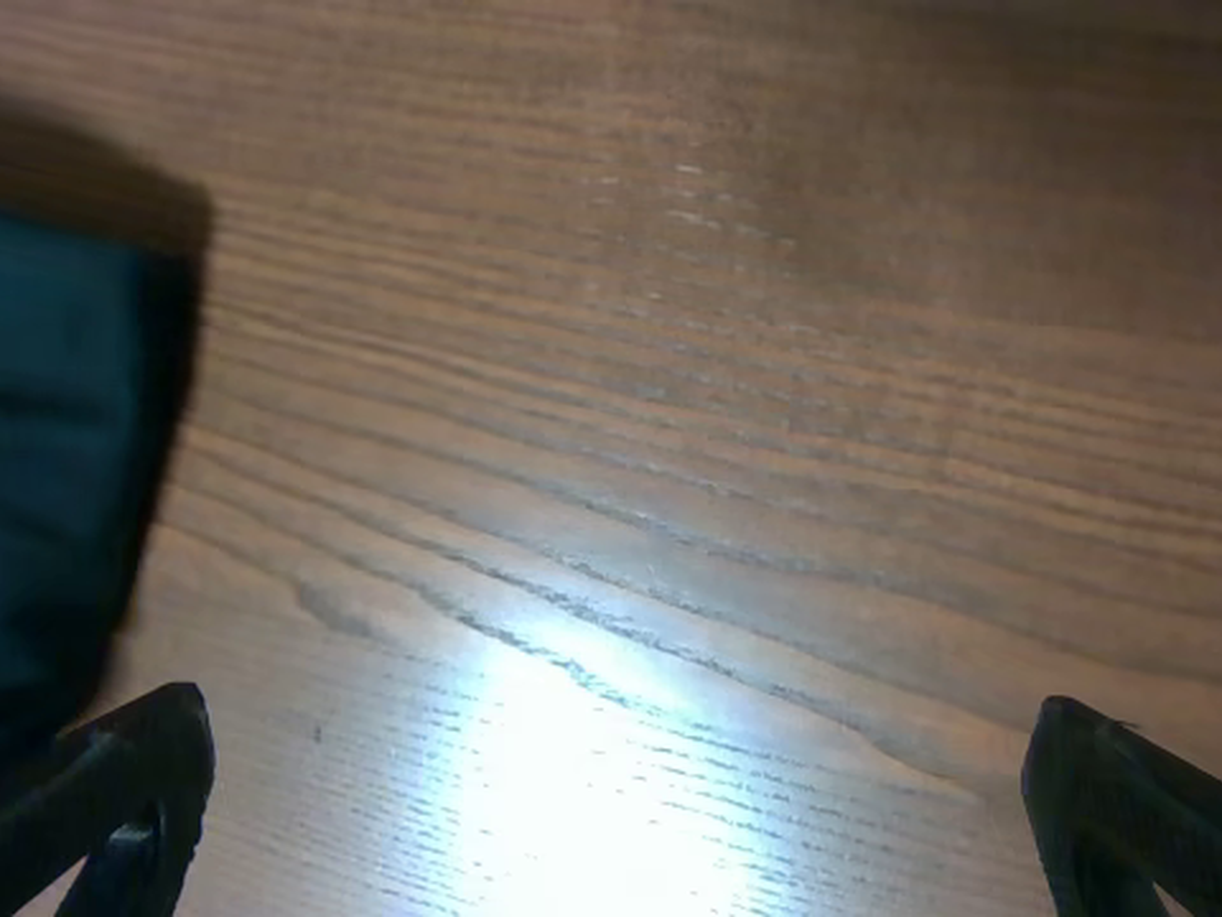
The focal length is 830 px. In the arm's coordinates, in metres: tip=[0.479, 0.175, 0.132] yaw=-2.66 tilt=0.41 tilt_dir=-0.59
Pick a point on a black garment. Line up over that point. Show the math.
Black garment: pixel (1, 327)
Where the gripper would land: (723, 544)
Error right in the picture ≈ -0.216 m
Error up in the picture ≈ 0.062 m
Picture right, in the arm's axes = (cos(yaw), sin(yaw)) = (cos(-2.66), sin(-2.66)) = (-0.886, -0.463)
Picture up, in the arm's axes = (-sin(yaw), cos(yaw)) = (0.463, -0.886)
Move = error right · picture right + error up · picture up = -0.216 · (-0.886, -0.463) + 0.062 · (0.463, -0.886) = (0.220, 0.045) m
New position = tip + move = (0.479, 0.175) + (0.220, 0.045) = (0.699, 0.220) m
Distance to move = √(0.220² + 0.045²) = 0.225 m
Lined up already (within 0.02 m)? 0.225 ≥ 0.02, so no
